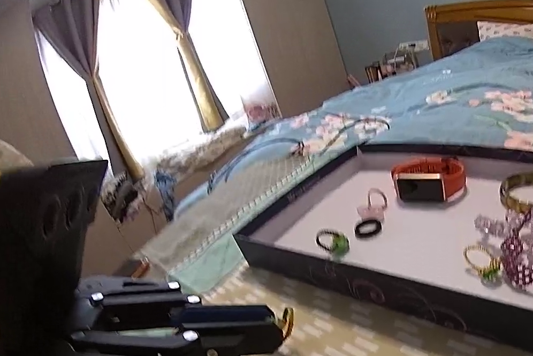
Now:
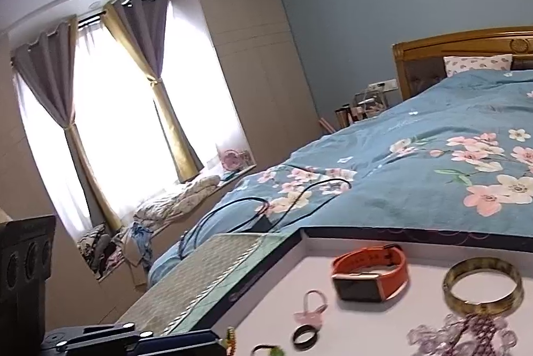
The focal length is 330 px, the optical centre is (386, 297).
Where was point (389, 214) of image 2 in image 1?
hidden
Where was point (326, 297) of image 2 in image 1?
[386, 197]
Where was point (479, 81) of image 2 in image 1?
[512, 47]
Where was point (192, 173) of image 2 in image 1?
[217, 124]
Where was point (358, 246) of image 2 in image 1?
[416, 158]
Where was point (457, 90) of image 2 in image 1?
[490, 54]
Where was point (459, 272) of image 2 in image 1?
[513, 184]
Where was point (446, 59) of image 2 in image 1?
[479, 24]
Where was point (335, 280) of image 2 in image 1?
[397, 181]
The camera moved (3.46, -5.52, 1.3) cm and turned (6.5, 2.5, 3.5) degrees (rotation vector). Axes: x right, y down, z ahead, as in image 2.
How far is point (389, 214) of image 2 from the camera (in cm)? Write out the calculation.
Same point in image 1: hidden, so can't triangulate
Depth by eye ≈ 52.4 cm
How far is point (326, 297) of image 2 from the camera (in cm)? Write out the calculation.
Same point in image 1: (386, 197)
Lens distortion: small
With the camera's turn undone = (386, 197) rotated by (-6.5, -2.5, -3.5) degrees = (367, 237)
Disparity in y = 237 - 297 = -60 px
Pixels from centre = 237 - 297 = -60 px
Depth = (focal length * move down - pixels from centre * move ahead) / disparity = (330 * (-5.52) - (-60) * 1.3) / (-60) = (-1821.6 - (-78)) / (-60) = -1743.6 / (-60) = 29.1 cm
